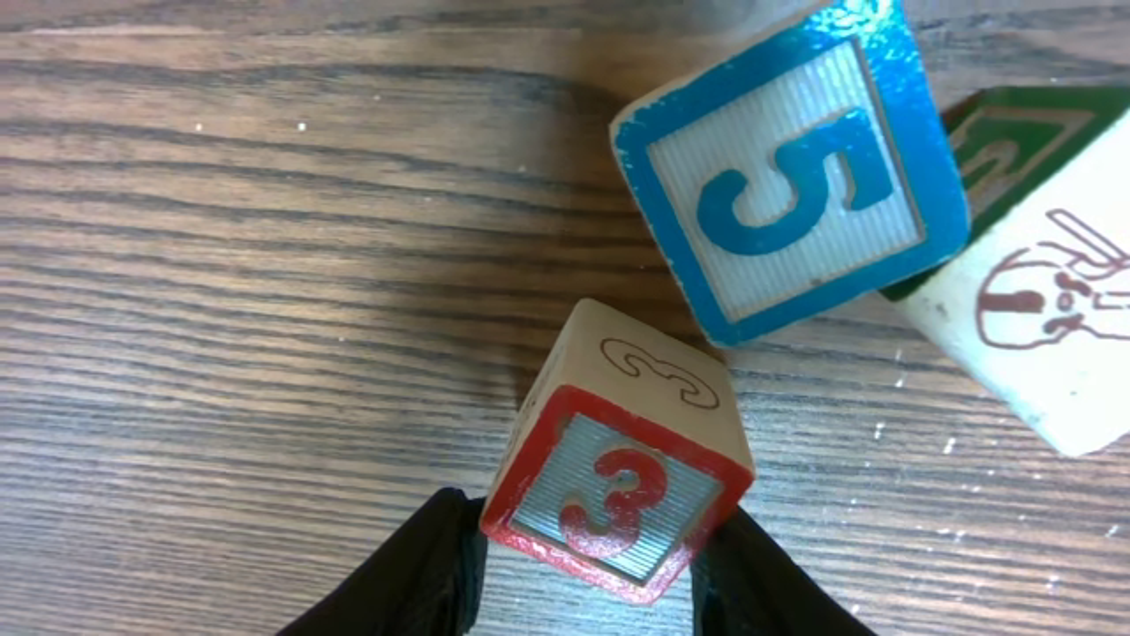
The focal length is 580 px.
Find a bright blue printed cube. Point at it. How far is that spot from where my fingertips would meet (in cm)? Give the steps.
Where the fingertips would meet: at (561, 522), depth ≈ 9.5 cm
Bright blue printed cube: at (786, 159), depth ≈ 6.0 cm
Ahead = object depth - fingertip depth = 6.0 - 9.5 = -3.5 cm
Right of the fingertips ≈ 2.4 cm
Down from the fingertips ≈ -5.0 cm
Straight-line distance = √(ahead² + right² + down²) = √((-3.5)² + 2.4² + (-5.0)²) = 6.6 cm
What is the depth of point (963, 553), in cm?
11.2
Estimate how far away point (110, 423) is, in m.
0.128
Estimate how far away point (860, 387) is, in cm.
10.2
